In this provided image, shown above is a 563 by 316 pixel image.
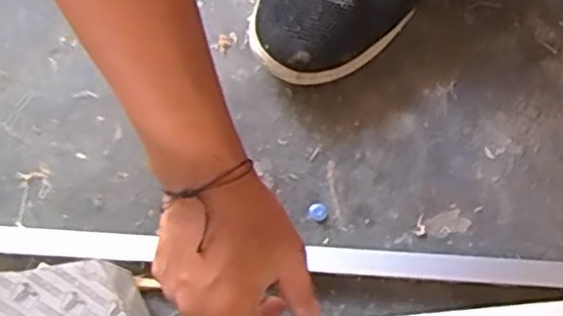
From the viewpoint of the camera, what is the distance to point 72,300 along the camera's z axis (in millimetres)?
400

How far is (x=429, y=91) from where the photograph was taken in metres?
0.536

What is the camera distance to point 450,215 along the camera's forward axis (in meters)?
0.507

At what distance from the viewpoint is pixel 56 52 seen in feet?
1.836

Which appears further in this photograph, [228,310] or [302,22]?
[302,22]

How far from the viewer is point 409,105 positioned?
20.99 inches

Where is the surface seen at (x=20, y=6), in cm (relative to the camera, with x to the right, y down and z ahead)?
(-20.5, -11.9, 57.7)

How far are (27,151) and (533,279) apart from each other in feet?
1.267

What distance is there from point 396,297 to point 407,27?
0.210 meters

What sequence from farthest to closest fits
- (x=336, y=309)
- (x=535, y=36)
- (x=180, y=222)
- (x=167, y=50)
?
(x=535, y=36), (x=336, y=309), (x=180, y=222), (x=167, y=50)

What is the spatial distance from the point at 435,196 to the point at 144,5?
10.25 inches

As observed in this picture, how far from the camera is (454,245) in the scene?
0.497m

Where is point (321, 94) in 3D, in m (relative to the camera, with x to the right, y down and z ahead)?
(0.031, -0.048, 0.538)

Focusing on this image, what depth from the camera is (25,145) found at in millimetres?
549

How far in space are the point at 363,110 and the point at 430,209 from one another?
9.1cm

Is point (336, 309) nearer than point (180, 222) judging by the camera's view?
No

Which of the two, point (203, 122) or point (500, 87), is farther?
point (500, 87)

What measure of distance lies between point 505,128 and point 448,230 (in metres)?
0.092

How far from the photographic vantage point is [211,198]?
388 millimetres

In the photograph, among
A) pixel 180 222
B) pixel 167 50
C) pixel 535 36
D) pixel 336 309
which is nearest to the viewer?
pixel 167 50

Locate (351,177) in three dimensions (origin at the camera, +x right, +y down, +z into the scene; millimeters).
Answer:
(52, 15, 519)

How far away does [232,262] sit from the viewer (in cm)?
38.7

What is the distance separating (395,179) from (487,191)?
0.068 metres
